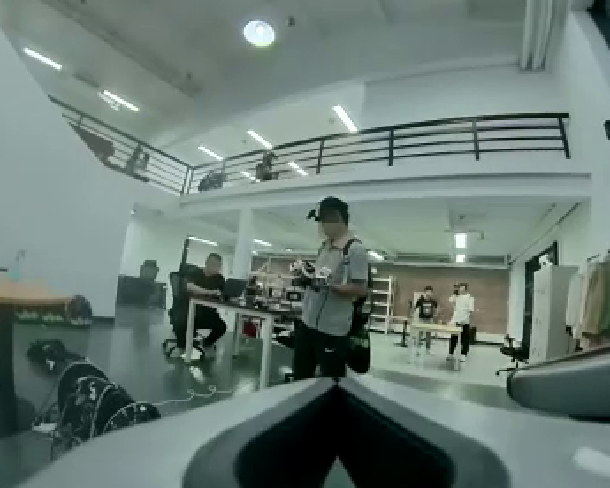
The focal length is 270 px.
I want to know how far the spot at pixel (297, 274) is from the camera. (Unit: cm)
144 cm
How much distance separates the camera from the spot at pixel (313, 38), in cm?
438 cm
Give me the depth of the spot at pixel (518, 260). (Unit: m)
5.34 m
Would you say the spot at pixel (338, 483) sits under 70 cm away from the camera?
No
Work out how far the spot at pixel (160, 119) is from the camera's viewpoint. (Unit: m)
6.92 m
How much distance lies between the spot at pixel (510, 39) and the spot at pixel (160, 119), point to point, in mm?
8426 mm
